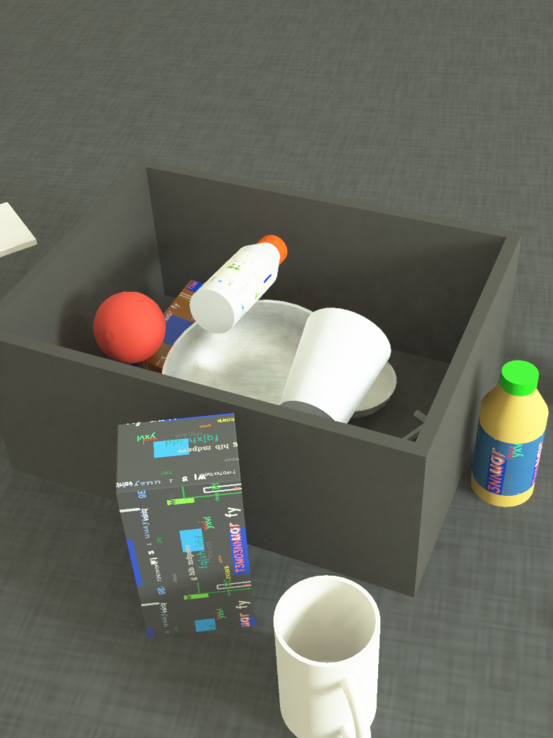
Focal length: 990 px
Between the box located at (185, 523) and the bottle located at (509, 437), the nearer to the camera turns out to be the box.
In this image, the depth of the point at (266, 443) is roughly 77.2 cm.
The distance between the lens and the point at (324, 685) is 67.1 cm.
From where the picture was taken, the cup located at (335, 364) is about 79.4 cm away.
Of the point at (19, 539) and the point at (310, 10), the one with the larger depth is the point at (310, 10).
